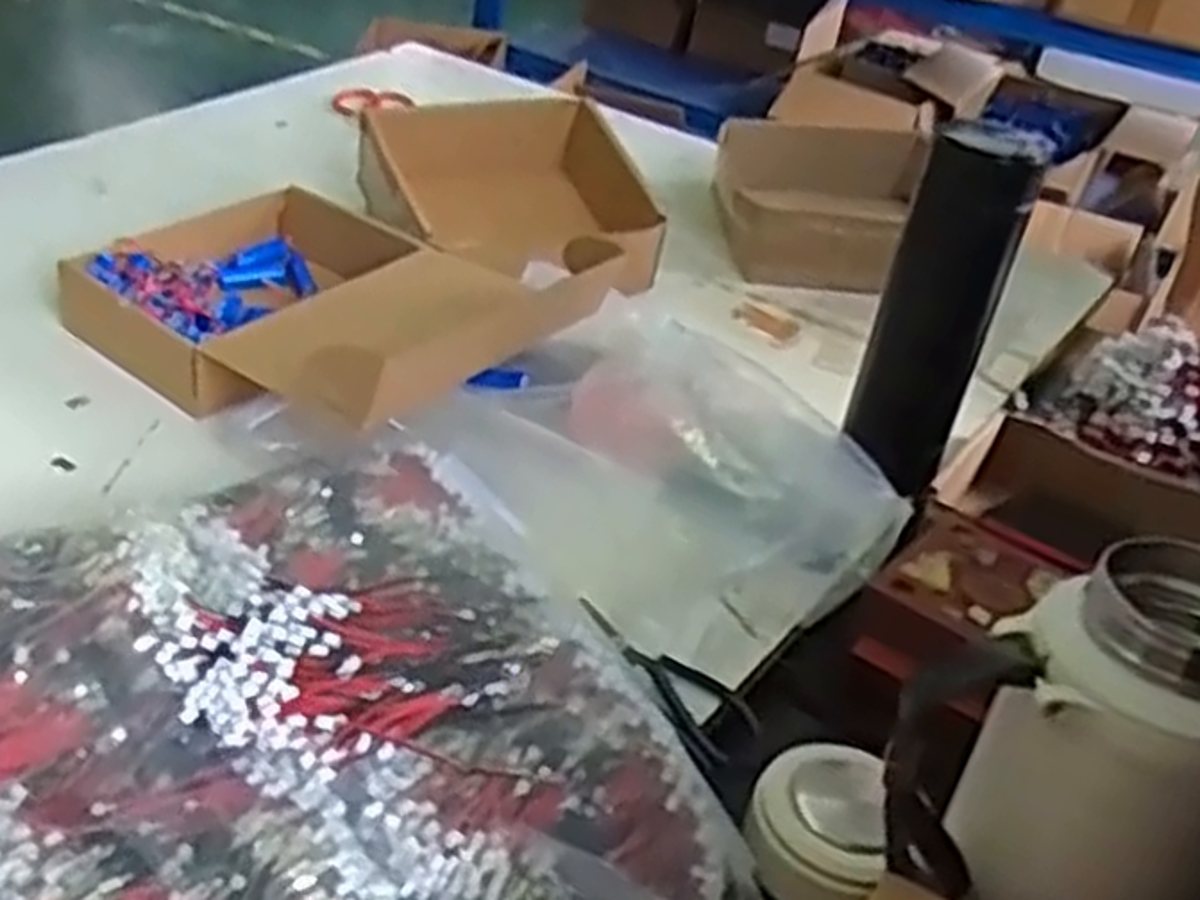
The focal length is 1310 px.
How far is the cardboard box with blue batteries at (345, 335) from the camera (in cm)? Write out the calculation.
Opposite edges: (58, 263), (604, 299)
True size ≈ 36.5 cm
Apparent size = √((604 − 58)² + (299 − 263)²) = 547 px
Distance = focal length × true size / apparent size = 1310 × 36.5 / 547 = 87.4 cm
